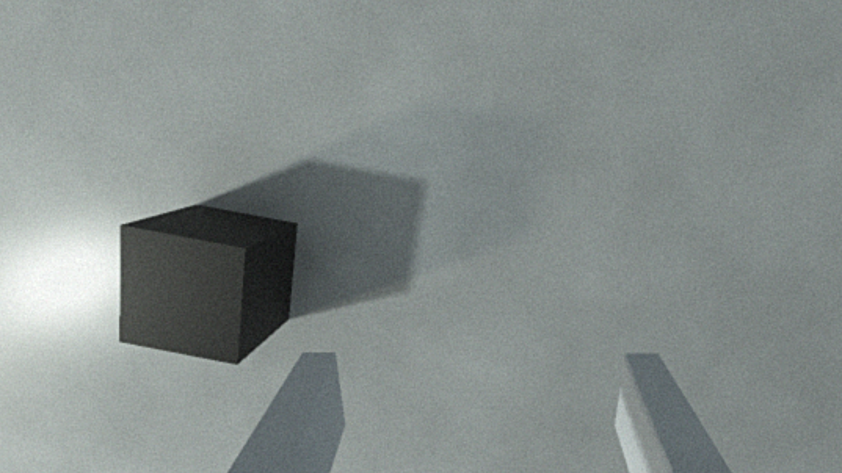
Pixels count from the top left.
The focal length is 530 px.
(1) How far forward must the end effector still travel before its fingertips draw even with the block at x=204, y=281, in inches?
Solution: Approximately 2.9 inches.
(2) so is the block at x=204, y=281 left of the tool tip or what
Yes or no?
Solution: Yes.
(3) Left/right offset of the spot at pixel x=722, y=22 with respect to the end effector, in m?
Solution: 0.079 meters right.
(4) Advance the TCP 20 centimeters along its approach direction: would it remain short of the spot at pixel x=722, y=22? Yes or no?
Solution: No.
